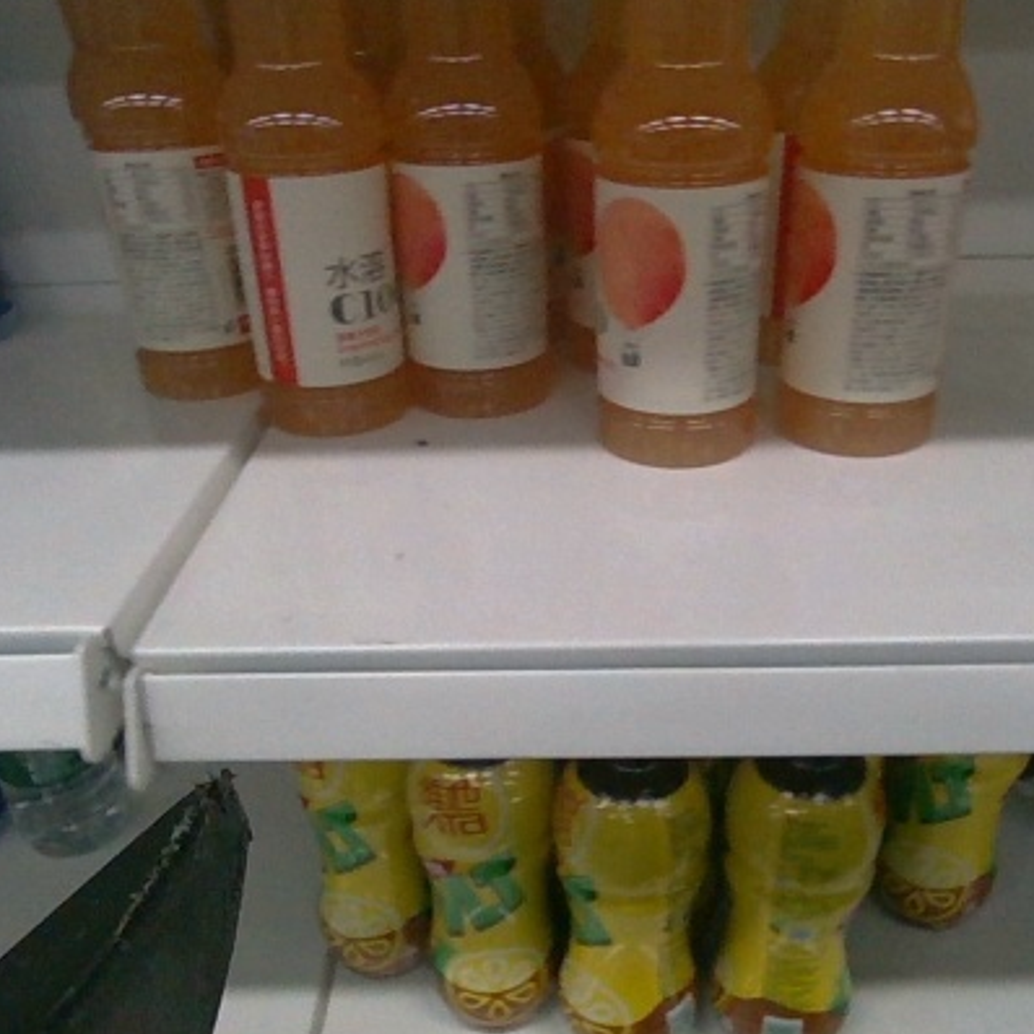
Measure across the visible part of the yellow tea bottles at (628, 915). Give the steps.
Physical span ≈ 5.4 cm
Edges: (567, 915), (692, 915)
Apparent span = 692 - 567 = 125 px
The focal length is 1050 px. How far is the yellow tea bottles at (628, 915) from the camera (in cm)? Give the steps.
Distance from the camera = focal length * physical span / apparent span = 1050 * 5.4 / 125 = 45.4 cm
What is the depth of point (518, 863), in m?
0.457
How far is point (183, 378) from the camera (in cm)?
46.3
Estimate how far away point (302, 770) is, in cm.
48.3
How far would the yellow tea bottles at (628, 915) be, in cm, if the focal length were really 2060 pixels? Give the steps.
Distance from the camera = focal length * physical span / apparent span = 2060 * 5.4 / 125 = 89.0 cm
